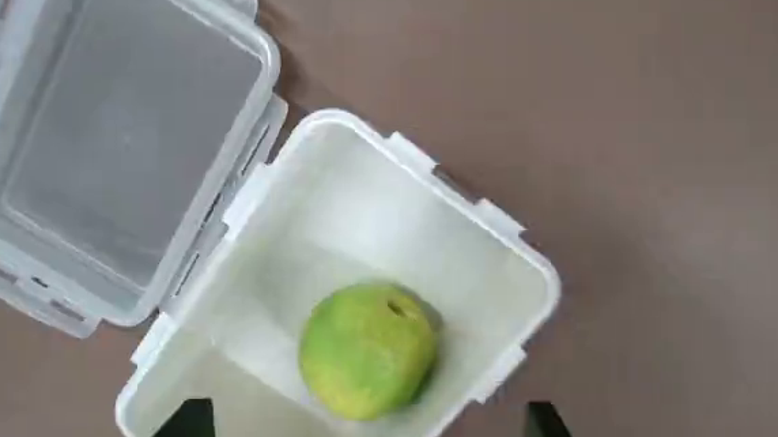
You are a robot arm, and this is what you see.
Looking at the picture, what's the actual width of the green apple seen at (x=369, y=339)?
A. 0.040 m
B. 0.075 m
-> B
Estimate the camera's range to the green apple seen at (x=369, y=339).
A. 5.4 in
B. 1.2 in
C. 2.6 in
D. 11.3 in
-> D
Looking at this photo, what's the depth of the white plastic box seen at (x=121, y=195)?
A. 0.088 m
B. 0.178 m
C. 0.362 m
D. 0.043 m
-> C
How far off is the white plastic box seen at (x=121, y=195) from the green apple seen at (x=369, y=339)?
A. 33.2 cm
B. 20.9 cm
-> B
